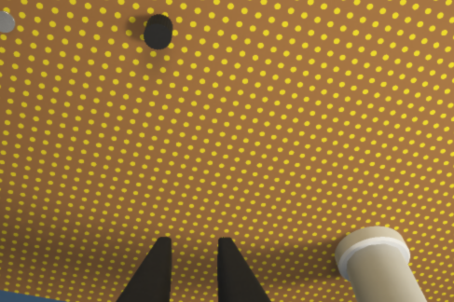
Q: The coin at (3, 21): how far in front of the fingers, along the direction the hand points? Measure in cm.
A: 29.2 cm
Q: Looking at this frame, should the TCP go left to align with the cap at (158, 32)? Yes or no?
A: yes
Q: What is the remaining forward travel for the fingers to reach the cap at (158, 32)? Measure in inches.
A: 10.6 in
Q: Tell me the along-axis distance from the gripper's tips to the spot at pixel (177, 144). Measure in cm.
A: 29.4 cm
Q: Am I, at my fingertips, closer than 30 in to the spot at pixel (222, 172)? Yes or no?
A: yes
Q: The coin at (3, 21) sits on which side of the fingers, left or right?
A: left
